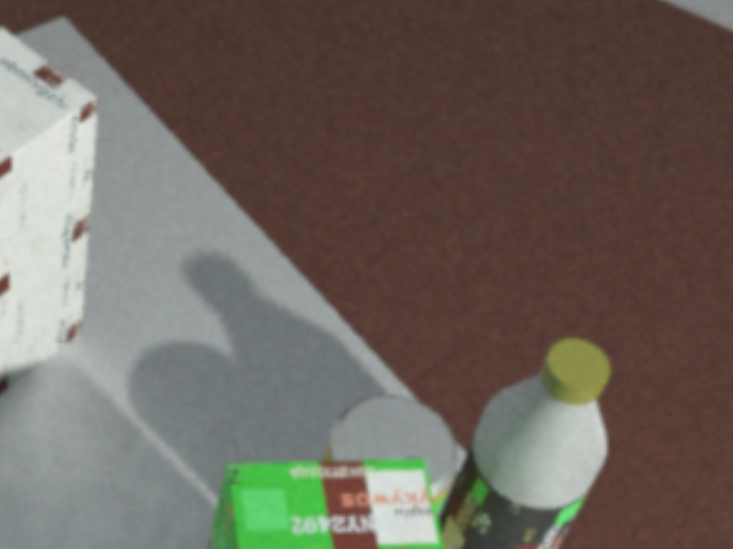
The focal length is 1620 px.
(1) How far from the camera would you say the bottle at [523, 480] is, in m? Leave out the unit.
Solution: 0.805
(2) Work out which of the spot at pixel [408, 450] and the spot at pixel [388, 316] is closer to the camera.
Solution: spot at pixel [408, 450]
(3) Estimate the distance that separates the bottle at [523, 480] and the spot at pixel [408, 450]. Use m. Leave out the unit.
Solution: 0.059
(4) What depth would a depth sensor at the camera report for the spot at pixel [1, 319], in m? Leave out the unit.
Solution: 0.884
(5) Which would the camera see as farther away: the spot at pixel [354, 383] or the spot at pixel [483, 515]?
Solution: spot at pixel [354, 383]
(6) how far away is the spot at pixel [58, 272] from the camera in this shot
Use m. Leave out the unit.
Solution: 0.907
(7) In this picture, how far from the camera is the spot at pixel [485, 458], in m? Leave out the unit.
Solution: 0.818
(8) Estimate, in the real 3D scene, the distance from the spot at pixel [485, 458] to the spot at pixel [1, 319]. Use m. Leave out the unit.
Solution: 0.278
